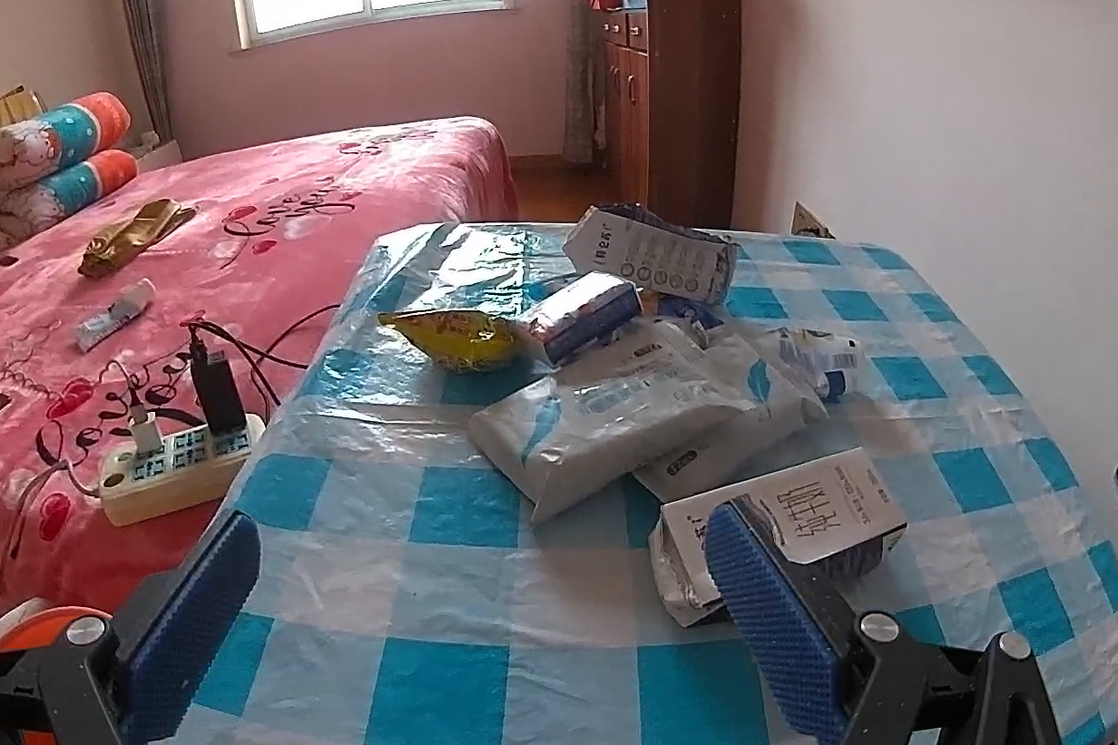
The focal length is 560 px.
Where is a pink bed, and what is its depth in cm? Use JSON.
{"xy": [202, 292], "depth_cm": 80.5}
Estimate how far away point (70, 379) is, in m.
0.65
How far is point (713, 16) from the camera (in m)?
1.36
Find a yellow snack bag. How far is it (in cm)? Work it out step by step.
Position in the image: (458, 335)
Edges: (449, 310), (449, 369)
Apparent span = 369 - 310 = 59 px
Physical span ≈ 4.1 cm
Distance = focal length * physical span / apparent span = 560 * 4.1 / 59 = 38.9 cm
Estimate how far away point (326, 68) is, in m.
2.55
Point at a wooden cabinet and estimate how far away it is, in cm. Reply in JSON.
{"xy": [670, 99], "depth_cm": 154.4}
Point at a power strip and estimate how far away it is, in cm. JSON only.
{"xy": [181, 466], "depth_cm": 42.5}
